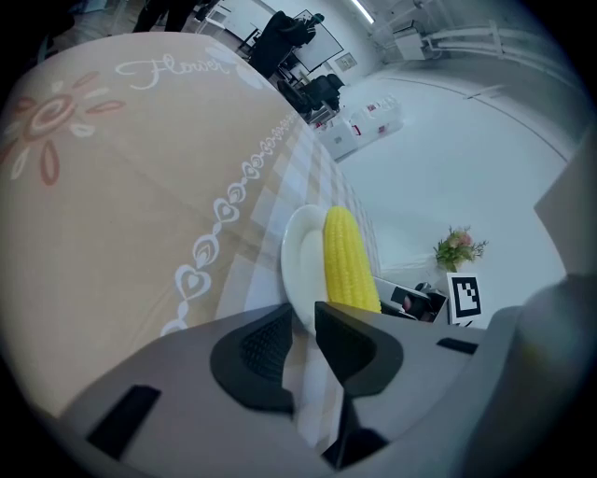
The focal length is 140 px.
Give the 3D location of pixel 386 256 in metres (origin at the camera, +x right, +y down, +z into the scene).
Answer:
(0.394, 0.111, 0.576)

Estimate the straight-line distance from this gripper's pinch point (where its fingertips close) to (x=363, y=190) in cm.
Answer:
89.4

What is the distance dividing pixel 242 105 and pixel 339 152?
4.015 feet

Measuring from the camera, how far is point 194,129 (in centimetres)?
7.2

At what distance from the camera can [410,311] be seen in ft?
0.42

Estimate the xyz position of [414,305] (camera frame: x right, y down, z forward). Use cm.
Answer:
(13.7, 8.8, 12.9)

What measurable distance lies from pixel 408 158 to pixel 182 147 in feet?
3.55

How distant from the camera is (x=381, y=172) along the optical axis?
0.81 metres

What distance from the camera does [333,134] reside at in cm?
100.9

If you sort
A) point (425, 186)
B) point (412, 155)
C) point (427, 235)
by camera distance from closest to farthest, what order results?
point (427, 235) → point (425, 186) → point (412, 155)

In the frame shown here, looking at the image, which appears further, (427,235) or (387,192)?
(387,192)

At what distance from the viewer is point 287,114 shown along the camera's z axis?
219 mm

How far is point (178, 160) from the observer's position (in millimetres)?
61

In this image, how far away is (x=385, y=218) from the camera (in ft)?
2.17

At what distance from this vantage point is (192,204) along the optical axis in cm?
6.5

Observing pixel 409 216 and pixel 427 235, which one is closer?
pixel 427 235

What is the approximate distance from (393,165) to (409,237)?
1.700 ft

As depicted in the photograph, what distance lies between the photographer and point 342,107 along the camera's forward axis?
173.8 cm

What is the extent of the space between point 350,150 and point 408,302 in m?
1.29

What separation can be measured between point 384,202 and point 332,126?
0.76m

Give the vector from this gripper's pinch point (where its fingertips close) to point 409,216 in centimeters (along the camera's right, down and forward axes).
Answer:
(52.3, -13.0, 46.7)

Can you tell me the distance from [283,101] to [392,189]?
0.74m

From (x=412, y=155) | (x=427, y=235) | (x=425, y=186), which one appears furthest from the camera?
(x=412, y=155)

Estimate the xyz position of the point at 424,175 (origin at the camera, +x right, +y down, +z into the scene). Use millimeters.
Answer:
(686, -307, 591)
